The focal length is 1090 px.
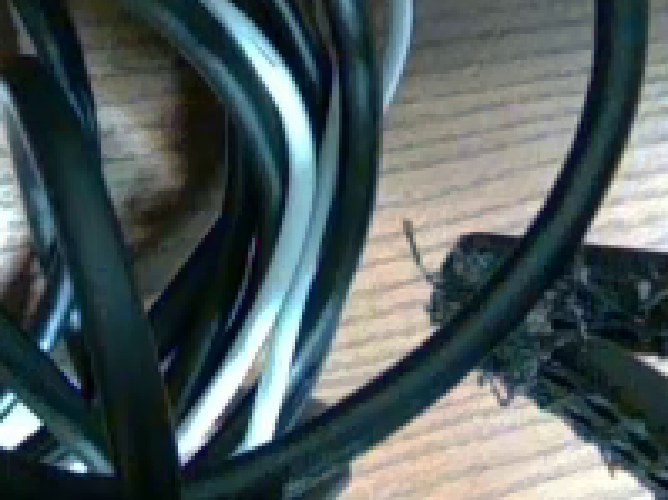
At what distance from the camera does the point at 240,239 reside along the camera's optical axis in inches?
5.04

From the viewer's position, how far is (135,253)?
0.444 feet

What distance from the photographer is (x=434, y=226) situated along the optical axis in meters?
0.171

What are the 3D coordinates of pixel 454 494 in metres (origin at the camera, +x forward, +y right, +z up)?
(0.215, 0.022, -0.046)

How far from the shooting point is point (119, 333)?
0.285 ft

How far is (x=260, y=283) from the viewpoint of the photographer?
0.415ft

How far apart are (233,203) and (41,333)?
28 mm

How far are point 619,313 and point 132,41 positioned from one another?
6.1 centimetres

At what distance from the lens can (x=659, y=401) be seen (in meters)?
0.136

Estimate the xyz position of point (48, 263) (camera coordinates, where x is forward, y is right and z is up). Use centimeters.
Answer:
(12.8, -3.4, -0.2)

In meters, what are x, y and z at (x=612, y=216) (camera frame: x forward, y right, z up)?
(0.194, 0.046, 0.006)

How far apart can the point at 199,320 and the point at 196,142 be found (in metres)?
0.022

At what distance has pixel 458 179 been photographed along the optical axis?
0.554ft

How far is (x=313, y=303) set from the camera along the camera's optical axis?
0.131m

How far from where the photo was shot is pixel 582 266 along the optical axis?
0.121 metres
